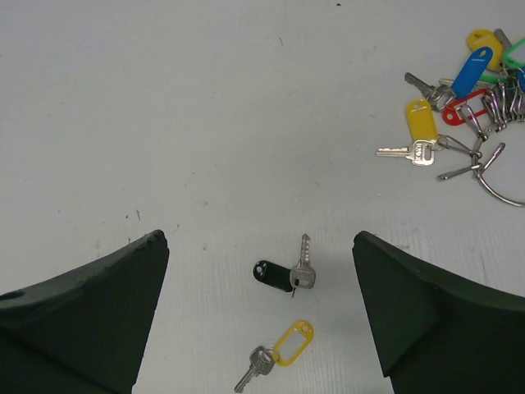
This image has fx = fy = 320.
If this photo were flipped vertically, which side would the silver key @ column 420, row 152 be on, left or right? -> right
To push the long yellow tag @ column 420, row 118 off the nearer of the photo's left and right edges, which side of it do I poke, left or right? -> left
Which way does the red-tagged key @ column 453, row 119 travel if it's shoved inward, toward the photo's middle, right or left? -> left
